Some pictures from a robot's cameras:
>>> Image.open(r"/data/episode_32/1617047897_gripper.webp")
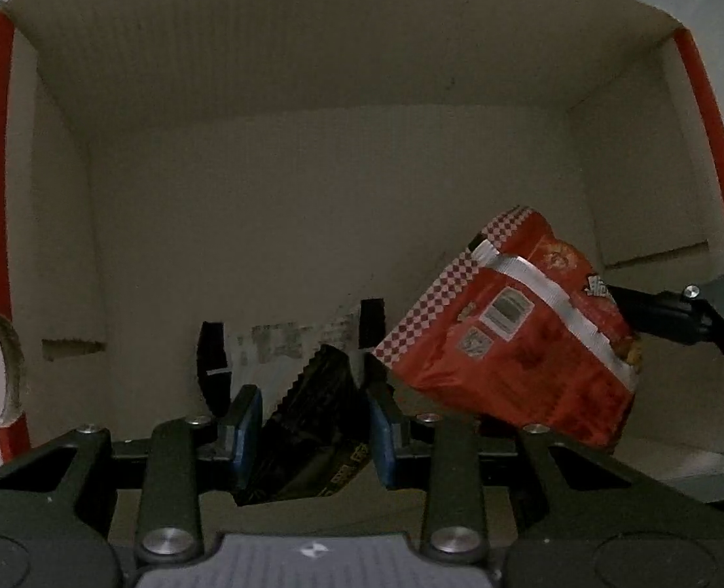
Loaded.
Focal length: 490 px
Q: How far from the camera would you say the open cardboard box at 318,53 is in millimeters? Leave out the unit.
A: 178
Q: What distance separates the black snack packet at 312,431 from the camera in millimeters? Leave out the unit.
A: 143
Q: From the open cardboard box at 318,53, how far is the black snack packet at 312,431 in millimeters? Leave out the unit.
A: 141
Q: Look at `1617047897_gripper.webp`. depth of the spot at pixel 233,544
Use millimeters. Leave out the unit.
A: 58
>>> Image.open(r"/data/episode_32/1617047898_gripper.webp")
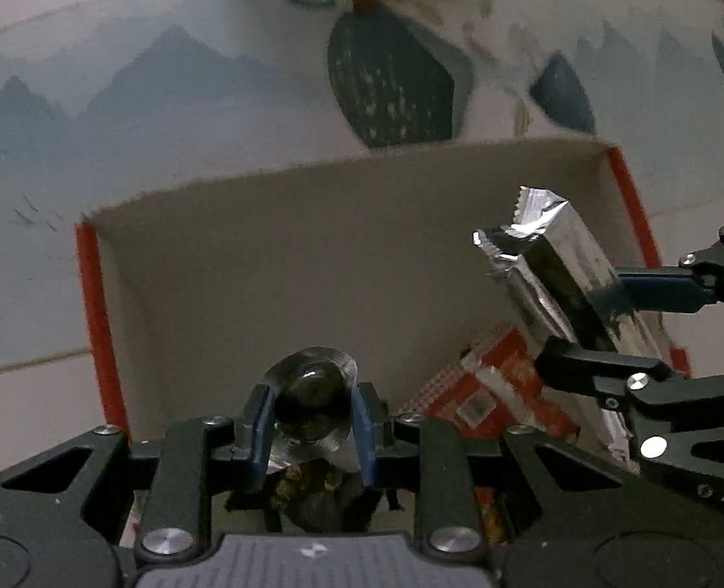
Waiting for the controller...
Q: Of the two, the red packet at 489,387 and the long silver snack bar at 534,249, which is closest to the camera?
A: long silver snack bar
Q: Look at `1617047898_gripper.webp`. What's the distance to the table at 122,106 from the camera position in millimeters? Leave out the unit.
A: 285
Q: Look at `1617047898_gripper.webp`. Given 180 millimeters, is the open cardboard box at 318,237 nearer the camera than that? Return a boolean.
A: false
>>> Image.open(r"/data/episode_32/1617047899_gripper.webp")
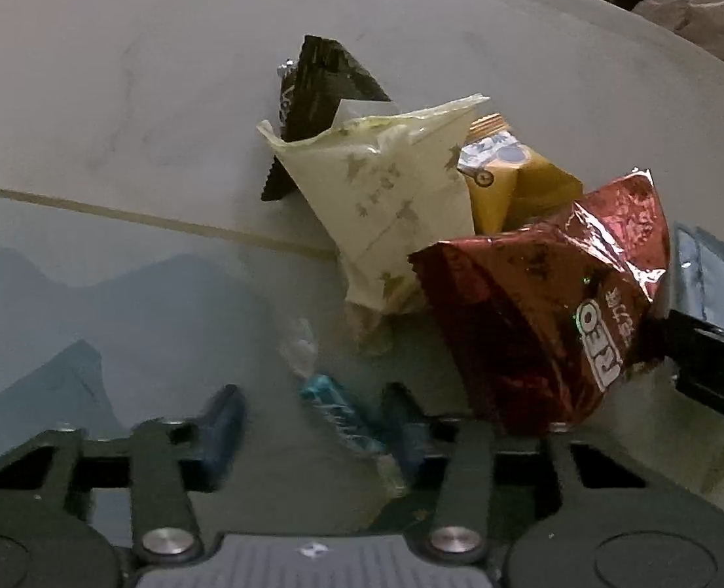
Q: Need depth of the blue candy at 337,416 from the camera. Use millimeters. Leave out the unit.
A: 161
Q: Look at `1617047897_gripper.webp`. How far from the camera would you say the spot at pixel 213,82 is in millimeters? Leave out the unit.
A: 179
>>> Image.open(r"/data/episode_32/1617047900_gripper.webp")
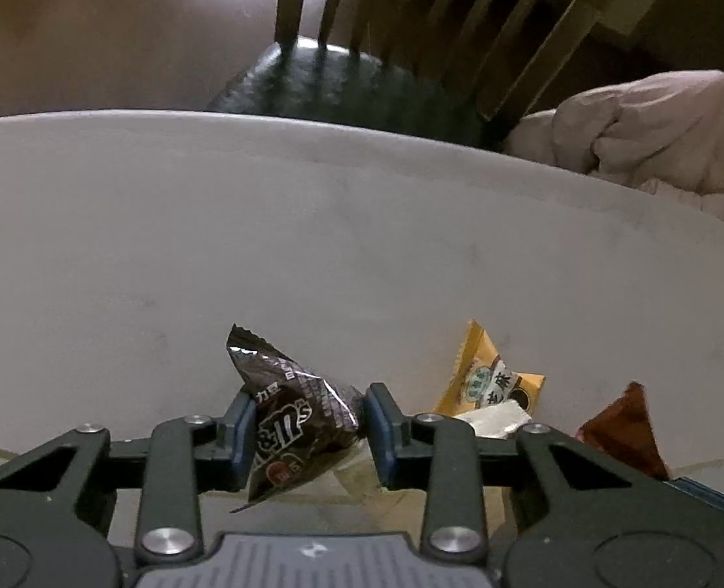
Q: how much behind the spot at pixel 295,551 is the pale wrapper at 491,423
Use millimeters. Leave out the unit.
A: 103
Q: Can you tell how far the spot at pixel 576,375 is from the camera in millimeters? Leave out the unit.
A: 237
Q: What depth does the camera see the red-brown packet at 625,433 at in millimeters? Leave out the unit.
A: 180
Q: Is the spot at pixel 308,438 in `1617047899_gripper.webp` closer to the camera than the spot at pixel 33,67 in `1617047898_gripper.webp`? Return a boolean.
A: true
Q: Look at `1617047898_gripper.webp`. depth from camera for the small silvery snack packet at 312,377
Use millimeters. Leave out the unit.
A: 145
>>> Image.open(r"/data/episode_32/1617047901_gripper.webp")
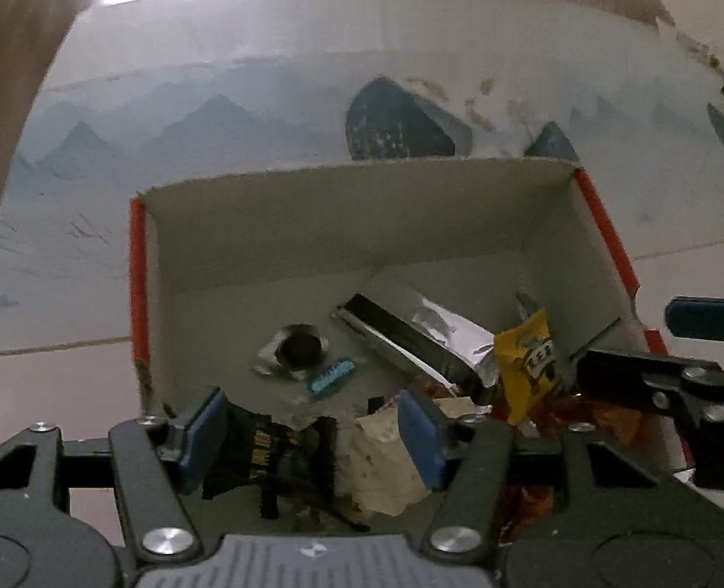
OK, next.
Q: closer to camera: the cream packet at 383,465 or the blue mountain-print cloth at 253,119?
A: cream packet
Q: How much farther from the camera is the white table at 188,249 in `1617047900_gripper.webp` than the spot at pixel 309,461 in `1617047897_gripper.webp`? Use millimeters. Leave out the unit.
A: 66
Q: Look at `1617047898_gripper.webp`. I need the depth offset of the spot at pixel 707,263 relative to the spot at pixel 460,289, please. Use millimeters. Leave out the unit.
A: -138
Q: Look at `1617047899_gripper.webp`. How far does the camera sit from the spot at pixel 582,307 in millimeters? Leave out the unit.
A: 128
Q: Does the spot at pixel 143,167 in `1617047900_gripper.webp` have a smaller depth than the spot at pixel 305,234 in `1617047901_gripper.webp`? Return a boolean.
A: true
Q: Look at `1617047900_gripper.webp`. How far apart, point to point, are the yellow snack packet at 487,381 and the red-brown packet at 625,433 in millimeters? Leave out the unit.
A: 66
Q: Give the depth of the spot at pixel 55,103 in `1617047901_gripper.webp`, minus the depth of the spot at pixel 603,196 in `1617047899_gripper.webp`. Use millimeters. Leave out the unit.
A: 229
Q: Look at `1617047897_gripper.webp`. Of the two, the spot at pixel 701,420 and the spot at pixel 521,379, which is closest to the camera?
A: spot at pixel 521,379
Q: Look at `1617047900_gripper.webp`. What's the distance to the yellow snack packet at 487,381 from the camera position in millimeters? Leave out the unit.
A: 202
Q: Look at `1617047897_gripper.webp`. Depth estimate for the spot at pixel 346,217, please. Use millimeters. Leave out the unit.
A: 217
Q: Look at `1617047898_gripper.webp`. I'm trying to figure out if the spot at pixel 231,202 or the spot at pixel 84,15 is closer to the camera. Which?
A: spot at pixel 231,202
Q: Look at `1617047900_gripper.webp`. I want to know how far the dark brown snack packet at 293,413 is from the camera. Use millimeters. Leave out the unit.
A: 136
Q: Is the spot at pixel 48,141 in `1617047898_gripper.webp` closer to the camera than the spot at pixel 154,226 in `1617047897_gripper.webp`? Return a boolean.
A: false
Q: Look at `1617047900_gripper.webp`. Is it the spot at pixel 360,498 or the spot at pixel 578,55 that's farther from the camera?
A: spot at pixel 578,55
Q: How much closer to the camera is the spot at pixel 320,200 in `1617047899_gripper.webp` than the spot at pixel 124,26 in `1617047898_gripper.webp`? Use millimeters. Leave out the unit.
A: 151
